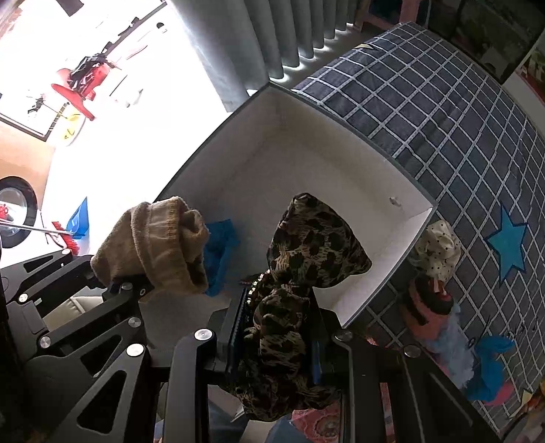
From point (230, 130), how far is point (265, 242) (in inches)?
5.42

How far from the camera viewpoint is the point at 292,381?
0.257 feet

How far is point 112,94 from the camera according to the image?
1010 millimetres

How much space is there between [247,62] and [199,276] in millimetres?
906

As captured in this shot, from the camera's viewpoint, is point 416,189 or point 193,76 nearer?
point 416,189

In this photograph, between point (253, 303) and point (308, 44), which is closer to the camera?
point (253, 303)

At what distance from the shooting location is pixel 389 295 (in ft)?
0.81

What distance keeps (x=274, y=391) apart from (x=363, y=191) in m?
0.24

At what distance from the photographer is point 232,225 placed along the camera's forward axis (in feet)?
0.85

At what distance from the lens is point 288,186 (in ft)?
0.93

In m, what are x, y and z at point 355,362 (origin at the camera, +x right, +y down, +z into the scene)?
(0.027, 0.045, 0.060)

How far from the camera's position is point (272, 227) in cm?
27.9

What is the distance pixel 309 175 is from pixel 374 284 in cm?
16.0

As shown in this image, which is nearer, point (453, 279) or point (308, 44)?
point (453, 279)

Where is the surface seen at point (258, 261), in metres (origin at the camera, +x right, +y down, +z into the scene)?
(-0.018, 0.049, 0.275)

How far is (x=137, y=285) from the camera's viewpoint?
11.7cm

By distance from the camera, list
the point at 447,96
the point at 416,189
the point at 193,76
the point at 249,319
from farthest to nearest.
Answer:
1. the point at 193,76
2. the point at 447,96
3. the point at 416,189
4. the point at 249,319

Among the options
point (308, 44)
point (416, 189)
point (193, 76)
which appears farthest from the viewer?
point (193, 76)

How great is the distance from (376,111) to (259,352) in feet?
1.10

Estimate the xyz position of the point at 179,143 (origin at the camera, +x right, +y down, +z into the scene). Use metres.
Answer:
(-0.457, -0.387, 1.009)

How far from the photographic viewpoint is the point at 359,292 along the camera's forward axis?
0.20 meters

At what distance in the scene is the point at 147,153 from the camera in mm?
1042

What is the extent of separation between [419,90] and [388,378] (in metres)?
0.41
